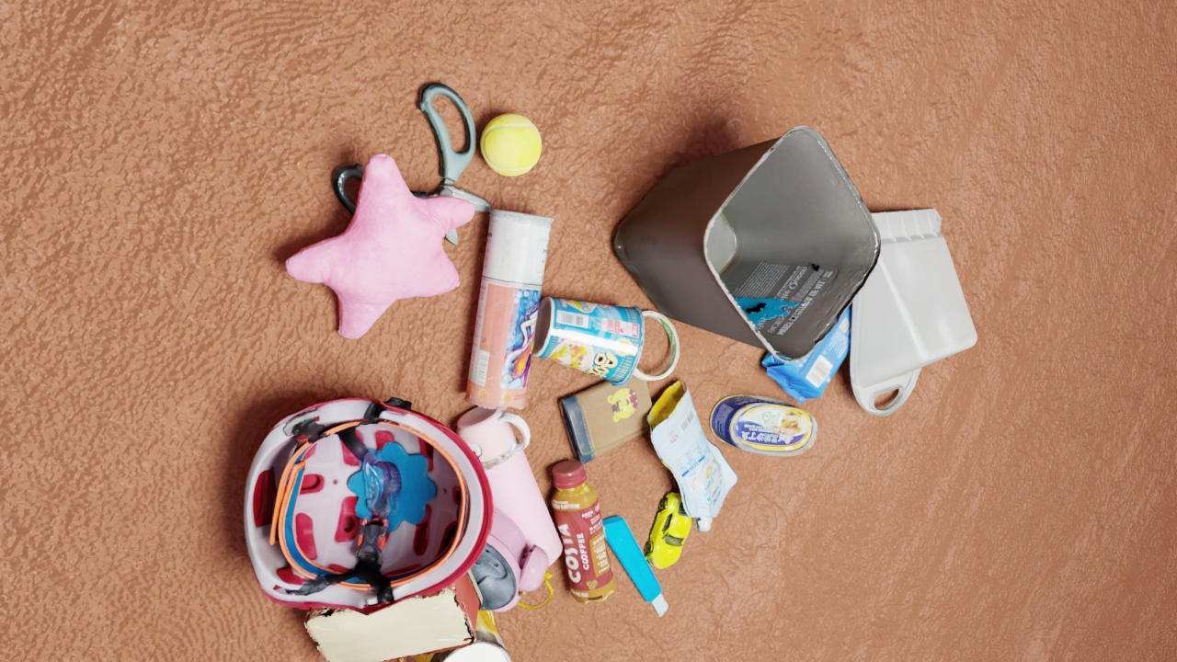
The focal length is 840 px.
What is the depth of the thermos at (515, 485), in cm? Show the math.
Edge pixels: (491, 409), (549, 563)
True size across the view ~ 18.9 cm
Apparent size = sqrt((549 - 491)**2 + (563 - 409)**2) = 165 px
Depth = focal length * true size / apparent size = 840 * 18.9 / 165 = 96.2 cm
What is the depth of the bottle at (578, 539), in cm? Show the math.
Edge pixels: (565, 459), (595, 602)
True size across the view ~ 17.8 cm
Apparent size = sqrt((595 - 565)**2 + (602 - 459)**2) = 146 px
Depth = focal length * true size / apparent size = 840 * 17.8 / 146 = 102.4 cm
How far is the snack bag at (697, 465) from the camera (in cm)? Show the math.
Edge pixels: (657, 399), (719, 510)
True size across the view ~ 16.3 cm
Apparent size = sqrt((719 - 657)**2 + (510 - 399)**2) = 127 px
Depth = focal length * true size / apparent size = 840 * 16.3 / 127 = 107.8 cm
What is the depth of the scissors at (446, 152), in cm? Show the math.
Edge pixels: (339, 202), (489, 203)
True size across the view ~ 15.8 cm
Apparent size = sqrt((489 - 339)**2 + (203 - 202)**2) = 150 px
Depth = focal length * true size / apparent size = 840 * 15.8 / 150 = 88.5 cm
